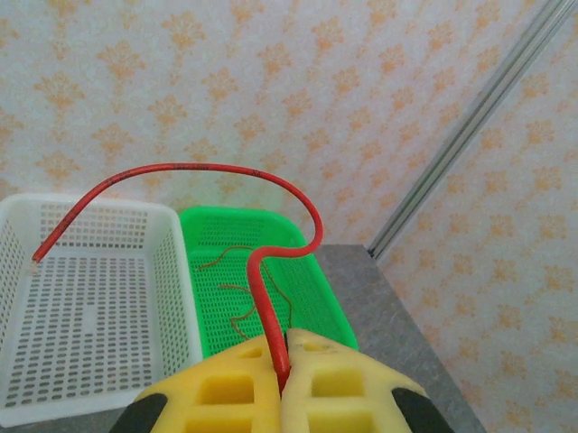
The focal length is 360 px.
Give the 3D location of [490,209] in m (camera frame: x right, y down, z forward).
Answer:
(0.442, -0.016, 0.757)

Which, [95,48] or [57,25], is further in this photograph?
[95,48]

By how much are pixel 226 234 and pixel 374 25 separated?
0.47 metres

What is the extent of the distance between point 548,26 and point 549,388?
0.67 m

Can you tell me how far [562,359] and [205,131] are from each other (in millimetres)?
753

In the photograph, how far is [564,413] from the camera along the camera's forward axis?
0.63 meters

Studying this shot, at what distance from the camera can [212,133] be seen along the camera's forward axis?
0.61 metres

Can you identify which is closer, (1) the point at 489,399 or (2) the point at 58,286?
(2) the point at 58,286

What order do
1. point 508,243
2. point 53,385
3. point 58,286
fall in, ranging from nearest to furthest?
1. point 53,385
2. point 58,286
3. point 508,243

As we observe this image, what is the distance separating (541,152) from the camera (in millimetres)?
676

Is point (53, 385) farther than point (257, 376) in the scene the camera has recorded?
Yes

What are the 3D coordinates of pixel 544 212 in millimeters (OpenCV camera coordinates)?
(494, -9, 670)

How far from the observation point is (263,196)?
29.58 inches

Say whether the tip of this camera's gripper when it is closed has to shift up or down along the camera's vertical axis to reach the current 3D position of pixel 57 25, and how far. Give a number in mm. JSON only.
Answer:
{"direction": "up", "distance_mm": 270}

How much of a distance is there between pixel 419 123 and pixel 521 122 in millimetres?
195

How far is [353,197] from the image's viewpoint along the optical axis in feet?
2.80

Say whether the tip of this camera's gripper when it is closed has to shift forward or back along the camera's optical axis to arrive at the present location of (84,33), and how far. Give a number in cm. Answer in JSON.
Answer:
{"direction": "forward", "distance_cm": 35.4}

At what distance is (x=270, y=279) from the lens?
755 millimetres

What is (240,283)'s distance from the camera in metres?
0.72

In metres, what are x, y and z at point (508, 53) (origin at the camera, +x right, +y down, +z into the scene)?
(0.451, -0.330, 0.708)

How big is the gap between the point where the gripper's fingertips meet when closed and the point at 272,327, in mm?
20

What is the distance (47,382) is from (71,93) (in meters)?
0.39

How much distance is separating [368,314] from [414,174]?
35.7 cm

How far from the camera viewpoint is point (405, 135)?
30.28 inches

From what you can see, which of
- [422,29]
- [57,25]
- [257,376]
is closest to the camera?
[257,376]

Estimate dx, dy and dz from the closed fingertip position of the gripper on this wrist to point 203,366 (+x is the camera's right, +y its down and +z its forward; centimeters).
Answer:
(-1.8, -0.4, -2.2)

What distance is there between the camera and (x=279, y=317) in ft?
2.25
